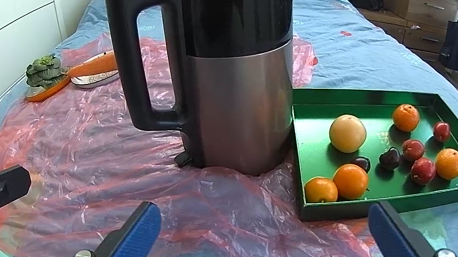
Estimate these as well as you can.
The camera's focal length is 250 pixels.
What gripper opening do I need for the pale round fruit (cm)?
~5.0 centimeters

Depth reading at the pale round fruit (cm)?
~30.6 centimeters

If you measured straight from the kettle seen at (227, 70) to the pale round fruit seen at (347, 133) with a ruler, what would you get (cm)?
~17.4 centimeters

